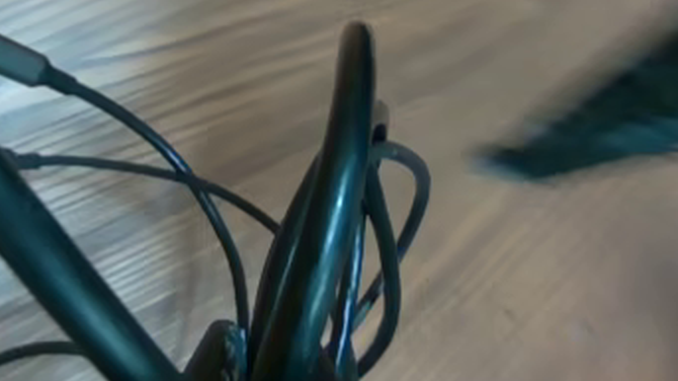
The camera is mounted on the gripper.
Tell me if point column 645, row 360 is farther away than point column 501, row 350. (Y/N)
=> Y
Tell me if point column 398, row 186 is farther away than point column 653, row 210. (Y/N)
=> N
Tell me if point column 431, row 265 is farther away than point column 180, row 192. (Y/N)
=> Y
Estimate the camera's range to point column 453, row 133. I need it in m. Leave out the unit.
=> 0.39
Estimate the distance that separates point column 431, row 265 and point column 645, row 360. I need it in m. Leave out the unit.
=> 0.18
